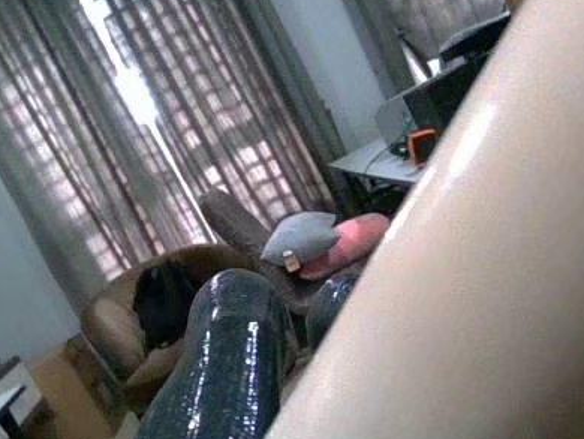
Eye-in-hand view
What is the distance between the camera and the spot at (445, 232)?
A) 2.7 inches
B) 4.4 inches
A
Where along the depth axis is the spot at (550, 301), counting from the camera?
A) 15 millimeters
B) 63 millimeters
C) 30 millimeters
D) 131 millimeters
B
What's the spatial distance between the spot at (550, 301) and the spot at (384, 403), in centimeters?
2.0 centimeters
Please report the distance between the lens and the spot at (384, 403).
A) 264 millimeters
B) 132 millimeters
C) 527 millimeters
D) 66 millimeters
D
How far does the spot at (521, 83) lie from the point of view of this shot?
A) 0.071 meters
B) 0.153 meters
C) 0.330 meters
A
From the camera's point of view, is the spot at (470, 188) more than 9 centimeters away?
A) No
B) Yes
A
